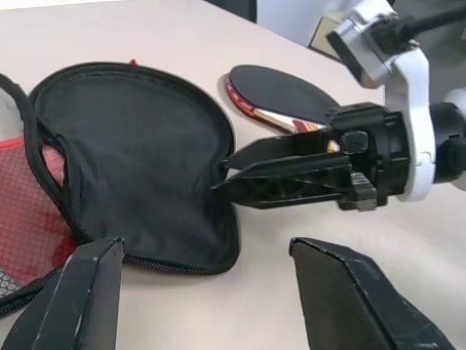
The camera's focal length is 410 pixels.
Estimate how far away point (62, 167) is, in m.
0.273
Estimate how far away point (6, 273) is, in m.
0.209
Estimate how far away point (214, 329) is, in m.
0.222
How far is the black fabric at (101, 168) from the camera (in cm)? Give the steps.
Real span ≈ 14.4 cm
Opposite edges: (31, 168), (223, 168)
Apparent span = 223 − 31 = 192 px
Depth = focal length × real span ÷ apparent span = 410 × 14.4 ÷ 192 = 30.8 cm
